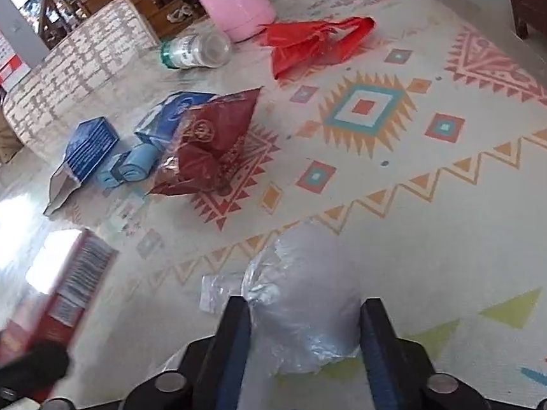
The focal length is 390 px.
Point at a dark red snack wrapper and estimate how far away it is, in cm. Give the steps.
Pixel: (200, 159)
Edge pixels: (177, 126), (240, 157)
Span in the image = √((240 − 177)² + (157 − 126)²) = 70 px
Physical span ≈ 4.2 cm
Depth = focal length × physical span ÷ span in the image = 390 × 4.2 ÷ 70 = 23.4 cm
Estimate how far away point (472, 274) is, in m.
0.132
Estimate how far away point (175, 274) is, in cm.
20.3
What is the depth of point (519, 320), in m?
0.113
